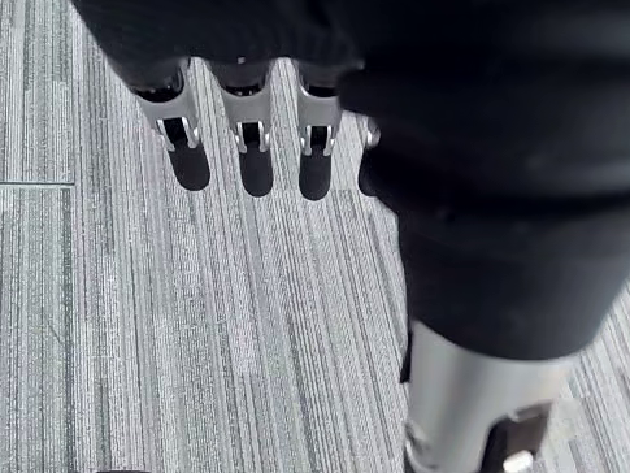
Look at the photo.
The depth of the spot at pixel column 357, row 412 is six hundred thirteen millimetres.
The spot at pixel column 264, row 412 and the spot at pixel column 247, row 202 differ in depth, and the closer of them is the spot at pixel column 264, row 412.
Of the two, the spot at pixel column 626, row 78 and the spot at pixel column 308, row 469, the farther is the spot at pixel column 308, row 469.
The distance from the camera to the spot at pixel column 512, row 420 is sixty-three millimetres.
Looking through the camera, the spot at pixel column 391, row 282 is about seven hundred thirty-nine millimetres away.
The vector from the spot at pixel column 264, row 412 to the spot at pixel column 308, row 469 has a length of one hundred four millimetres.
